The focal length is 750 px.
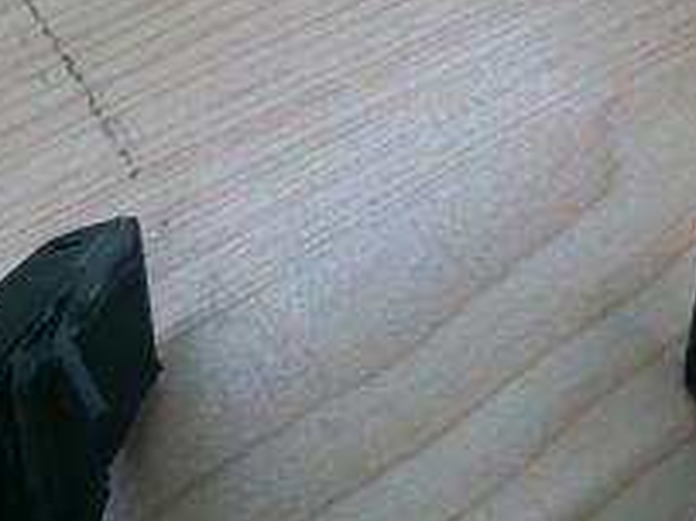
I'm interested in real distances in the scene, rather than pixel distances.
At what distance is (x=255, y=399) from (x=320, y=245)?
0.085 ft

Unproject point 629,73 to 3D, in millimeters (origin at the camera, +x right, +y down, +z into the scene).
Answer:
(49, -32, 128)

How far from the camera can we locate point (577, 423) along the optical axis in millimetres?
101

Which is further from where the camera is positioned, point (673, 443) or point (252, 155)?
point (252, 155)

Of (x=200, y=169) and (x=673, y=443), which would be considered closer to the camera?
(x=673, y=443)

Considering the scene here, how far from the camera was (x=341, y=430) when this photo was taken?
102 mm

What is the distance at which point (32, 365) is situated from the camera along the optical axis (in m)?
0.07

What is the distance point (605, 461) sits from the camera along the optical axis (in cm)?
9.9

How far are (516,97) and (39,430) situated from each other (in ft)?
0.30

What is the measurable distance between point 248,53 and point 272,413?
65mm

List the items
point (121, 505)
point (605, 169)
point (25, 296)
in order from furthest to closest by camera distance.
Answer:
1. point (605, 169)
2. point (121, 505)
3. point (25, 296)

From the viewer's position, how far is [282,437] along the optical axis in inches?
4.01

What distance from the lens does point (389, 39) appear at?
13.3 cm

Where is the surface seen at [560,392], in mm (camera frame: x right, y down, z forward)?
(30, 19, 103)

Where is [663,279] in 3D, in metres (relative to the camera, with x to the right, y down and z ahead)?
(0.048, 0.003, 0.110)

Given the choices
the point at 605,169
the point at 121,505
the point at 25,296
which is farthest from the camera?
the point at 605,169

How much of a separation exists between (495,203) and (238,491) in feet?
0.19

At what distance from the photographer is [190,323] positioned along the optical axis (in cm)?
11.0

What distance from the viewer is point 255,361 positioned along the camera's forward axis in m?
0.11

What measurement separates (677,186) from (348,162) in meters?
0.05

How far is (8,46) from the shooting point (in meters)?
0.13

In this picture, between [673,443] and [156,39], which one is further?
[156,39]

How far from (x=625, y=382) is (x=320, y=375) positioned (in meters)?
0.04
